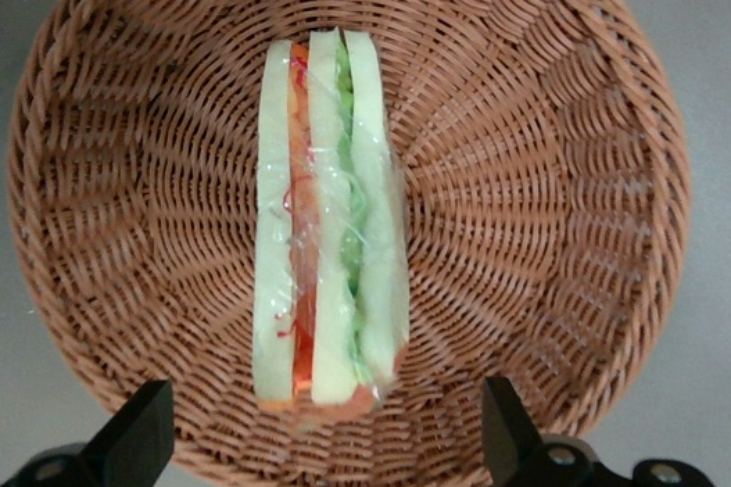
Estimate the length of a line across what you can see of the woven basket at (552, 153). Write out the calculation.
Actual span ~ 28.9 cm
Opposite edges: (9, 178), (688, 178)
Apparent span = 688 - 9 = 679 px
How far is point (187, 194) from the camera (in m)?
0.274
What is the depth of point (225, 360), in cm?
29.4
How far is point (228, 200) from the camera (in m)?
0.274
